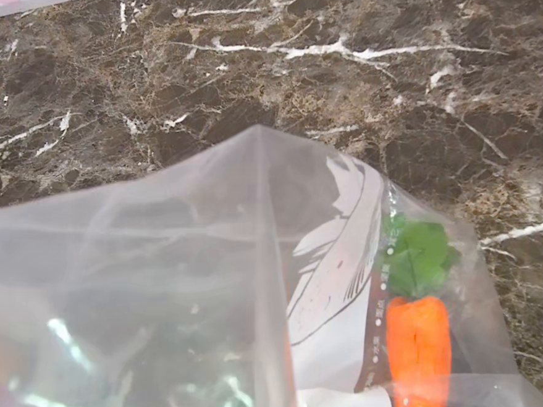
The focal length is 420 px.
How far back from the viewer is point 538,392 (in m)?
0.27

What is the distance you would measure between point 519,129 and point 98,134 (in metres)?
0.40

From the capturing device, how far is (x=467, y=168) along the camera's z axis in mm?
325

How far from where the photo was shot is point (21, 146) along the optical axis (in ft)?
1.58

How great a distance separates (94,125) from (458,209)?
0.37m

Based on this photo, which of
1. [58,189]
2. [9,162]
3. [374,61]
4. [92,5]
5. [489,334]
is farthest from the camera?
[92,5]

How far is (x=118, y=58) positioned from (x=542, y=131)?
0.42m

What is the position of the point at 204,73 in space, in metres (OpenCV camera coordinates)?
(-0.066, -0.123, 0.435)

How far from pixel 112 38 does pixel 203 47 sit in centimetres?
11.7

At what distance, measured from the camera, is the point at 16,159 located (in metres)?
0.48

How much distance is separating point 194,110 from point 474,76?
262 mm

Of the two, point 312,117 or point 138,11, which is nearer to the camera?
point 312,117

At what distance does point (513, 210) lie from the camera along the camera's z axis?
305 mm

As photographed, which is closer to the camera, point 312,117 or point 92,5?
point 312,117

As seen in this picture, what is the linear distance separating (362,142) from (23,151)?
0.37 metres

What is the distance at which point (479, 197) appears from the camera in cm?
31.6

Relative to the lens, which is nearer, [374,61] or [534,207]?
[534,207]

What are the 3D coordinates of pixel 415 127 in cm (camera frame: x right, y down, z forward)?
(12.4, -6.0, 34.9)

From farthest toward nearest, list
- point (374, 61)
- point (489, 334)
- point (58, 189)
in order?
point (58, 189), point (374, 61), point (489, 334)

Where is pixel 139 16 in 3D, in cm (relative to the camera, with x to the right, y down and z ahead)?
(-14.5, -19.5, 48.6)

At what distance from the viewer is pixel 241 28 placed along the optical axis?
0.44m

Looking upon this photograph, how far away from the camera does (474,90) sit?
343 mm

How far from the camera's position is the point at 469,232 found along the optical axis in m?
0.31
